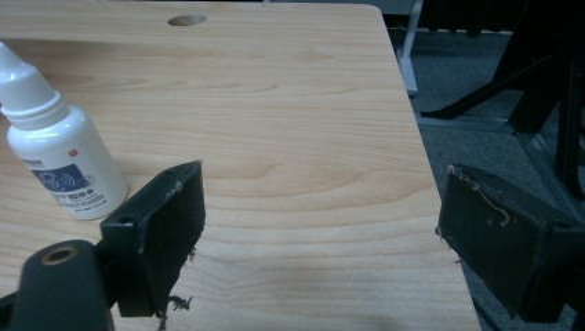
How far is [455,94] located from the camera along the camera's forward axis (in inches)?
49.83

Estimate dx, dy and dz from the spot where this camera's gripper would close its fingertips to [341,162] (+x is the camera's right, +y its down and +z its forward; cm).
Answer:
(2.1, -0.8, 7.1)

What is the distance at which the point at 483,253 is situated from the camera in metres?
0.077

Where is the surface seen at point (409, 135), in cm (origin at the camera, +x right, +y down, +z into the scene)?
(7.9, -2.0, 20.1)

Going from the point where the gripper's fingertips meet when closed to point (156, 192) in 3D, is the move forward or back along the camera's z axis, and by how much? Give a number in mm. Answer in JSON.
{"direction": "back", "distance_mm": 37}

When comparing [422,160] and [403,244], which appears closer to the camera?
[403,244]

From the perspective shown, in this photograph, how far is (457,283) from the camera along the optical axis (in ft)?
0.415

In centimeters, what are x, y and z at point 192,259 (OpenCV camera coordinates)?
(-4.5, 4.3, 13.6)

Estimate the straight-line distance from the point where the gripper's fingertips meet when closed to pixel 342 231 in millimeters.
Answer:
46

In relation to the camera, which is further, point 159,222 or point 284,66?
point 284,66

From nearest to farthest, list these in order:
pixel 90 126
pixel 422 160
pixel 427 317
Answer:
pixel 427 317 → pixel 90 126 → pixel 422 160

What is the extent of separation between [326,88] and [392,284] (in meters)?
0.169

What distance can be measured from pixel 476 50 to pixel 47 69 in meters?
1.871

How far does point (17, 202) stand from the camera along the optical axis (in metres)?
0.163

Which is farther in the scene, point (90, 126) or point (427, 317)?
point (90, 126)

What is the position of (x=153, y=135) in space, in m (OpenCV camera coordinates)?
(-0.095, -0.020, 0.206)

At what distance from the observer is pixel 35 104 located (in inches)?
4.67

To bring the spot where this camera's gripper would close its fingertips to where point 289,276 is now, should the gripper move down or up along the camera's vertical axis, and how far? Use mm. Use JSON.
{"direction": "down", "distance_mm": 42}

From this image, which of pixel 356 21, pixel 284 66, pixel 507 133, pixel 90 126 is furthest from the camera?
pixel 507 133

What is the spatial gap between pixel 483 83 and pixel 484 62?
0.236 m

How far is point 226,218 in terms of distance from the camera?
0.153 m

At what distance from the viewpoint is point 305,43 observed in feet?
1.062

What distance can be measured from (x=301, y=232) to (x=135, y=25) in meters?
0.372

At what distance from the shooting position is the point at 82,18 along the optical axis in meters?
0.400

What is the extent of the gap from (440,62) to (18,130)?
66.63 inches

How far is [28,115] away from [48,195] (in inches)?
2.69

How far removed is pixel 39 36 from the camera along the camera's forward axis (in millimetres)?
354
